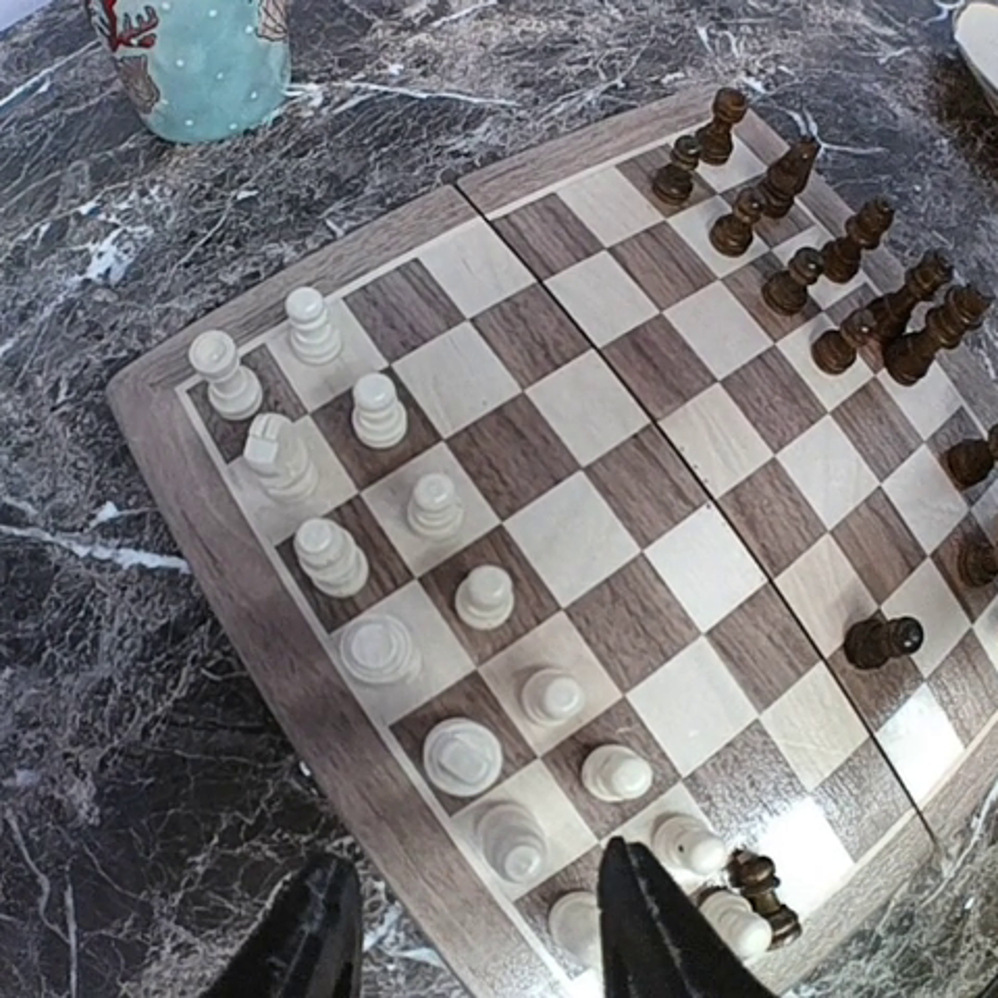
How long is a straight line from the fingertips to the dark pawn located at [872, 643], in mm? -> 151 millimetres
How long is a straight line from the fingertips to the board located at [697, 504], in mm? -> 147 millimetres
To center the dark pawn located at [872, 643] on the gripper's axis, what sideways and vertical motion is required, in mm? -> right by 118 millimetres; down by 27 millimetres
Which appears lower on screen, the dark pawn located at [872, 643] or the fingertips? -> the fingertips
